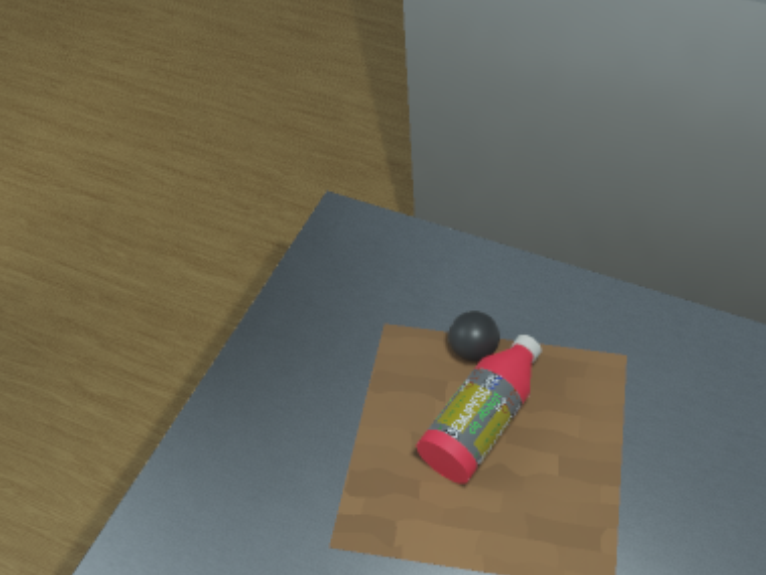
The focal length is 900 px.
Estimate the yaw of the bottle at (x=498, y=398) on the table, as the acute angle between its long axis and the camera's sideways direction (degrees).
54°
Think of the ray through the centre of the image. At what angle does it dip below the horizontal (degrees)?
53°
